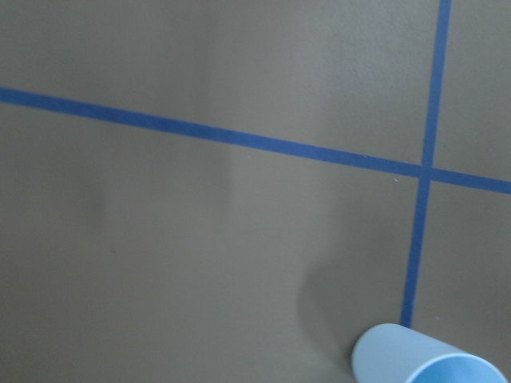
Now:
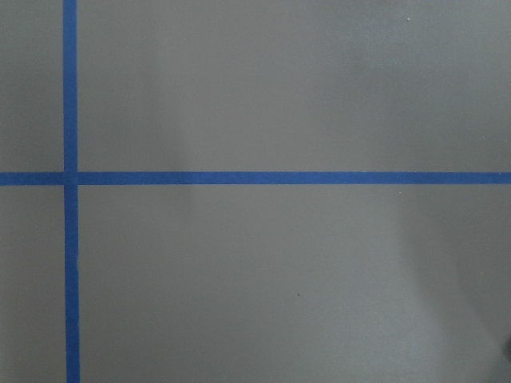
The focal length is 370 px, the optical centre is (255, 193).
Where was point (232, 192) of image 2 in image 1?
[55, 122]
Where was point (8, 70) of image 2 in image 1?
out of view
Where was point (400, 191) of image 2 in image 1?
[250, 156]
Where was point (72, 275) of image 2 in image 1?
out of view
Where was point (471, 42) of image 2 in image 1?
[355, 11]
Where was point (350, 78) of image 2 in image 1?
[212, 23]
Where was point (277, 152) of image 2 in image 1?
[115, 87]
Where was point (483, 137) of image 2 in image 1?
[353, 115]
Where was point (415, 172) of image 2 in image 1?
[270, 139]
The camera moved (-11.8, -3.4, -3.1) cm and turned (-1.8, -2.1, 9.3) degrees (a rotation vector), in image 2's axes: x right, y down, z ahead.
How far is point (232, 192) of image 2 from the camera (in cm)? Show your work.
In image 1: (55, 122)
Lens distortion: small
Without the rotation = (55, 122) rotated by (1.8, 2.1, -9.3) degrees = (62, 143)
Disparity in x = 62 - 232 = -170 px
Pixels from centre = 62 - 255 = -193 px
Depth = (focal length * move right - pixels from centre * move ahead) / disparity = (370 * (-11.8) - (-193) * (-3.1)) / (-170) = (-4366 - 598.3) / (-170) = -4964.3 / (-170) = 29.2 cm
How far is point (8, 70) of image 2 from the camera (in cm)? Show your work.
In image 1: out of view, so can't triangulate
Depth by eye: about 27.2 cm
